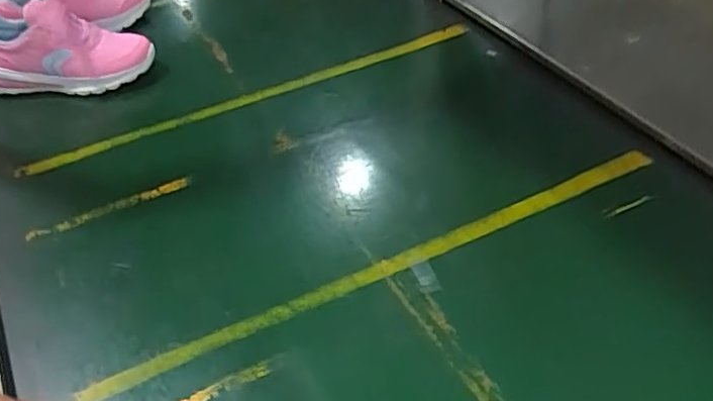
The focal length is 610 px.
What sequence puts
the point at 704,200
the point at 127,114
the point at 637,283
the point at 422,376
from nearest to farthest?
the point at 422,376 → the point at 637,283 → the point at 704,200 → the point at 127,114

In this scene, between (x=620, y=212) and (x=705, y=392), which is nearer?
(x=705, y=392)

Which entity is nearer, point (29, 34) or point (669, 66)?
point (29, 34)

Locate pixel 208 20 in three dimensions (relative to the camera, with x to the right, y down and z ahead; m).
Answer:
(-0.266, -0.323, 1.064)

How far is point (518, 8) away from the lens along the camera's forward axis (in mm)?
1157

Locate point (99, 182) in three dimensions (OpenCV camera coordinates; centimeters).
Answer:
(-33.1, -2.3, 75.4)

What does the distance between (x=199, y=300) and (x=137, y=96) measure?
38.5cm

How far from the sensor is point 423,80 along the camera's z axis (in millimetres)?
893

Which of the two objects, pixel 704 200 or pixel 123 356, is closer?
pixel 123 356

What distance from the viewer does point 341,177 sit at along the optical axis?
744mm

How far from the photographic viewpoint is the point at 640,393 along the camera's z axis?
571 millimetres

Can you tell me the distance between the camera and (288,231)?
2.290 feet

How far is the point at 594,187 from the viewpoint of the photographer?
29.37 inches

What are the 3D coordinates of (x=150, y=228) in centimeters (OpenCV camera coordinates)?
(-24.1, 3.3, 69.2)

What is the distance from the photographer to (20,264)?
2.090 feet

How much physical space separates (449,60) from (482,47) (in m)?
0.06

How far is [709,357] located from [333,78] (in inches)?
21.97

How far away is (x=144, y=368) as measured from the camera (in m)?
0.57

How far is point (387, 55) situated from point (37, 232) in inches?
21.81

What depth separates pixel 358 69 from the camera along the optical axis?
0.91 meters

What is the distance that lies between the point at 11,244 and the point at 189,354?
264mm

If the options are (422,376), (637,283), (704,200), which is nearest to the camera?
(422,376)

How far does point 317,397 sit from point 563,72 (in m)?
0.59
